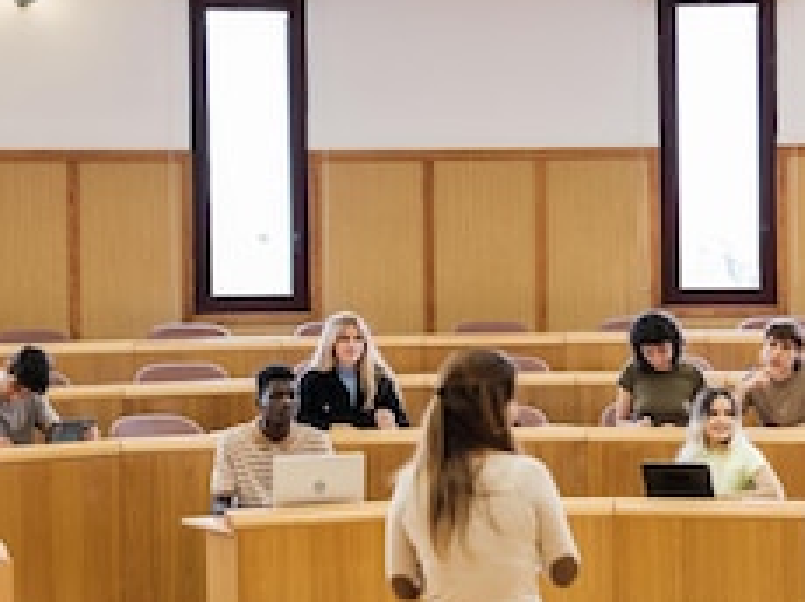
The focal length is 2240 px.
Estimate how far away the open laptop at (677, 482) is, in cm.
790.8
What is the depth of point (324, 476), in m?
7.82
